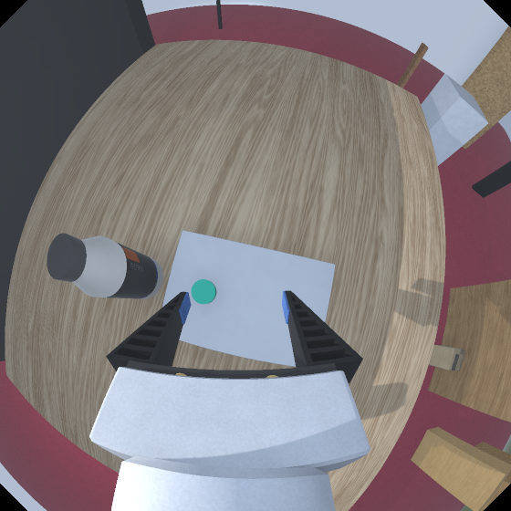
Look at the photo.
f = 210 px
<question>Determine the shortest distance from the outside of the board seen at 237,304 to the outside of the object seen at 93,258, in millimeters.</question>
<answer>~13 mm</answer>
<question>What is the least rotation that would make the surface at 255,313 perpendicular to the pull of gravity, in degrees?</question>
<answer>~0°</answer>
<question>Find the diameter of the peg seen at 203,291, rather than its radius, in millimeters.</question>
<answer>~24 mm</answer>
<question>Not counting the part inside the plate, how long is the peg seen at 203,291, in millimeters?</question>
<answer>~7 mm</answer>
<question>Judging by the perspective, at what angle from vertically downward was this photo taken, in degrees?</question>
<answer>~11°</answer>
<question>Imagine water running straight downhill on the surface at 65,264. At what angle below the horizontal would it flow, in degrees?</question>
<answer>~1°</answer>
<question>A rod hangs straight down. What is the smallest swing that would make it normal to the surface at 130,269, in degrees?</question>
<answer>~90°</answer>
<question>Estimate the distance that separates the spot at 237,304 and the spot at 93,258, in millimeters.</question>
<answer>~134 mm</answer>
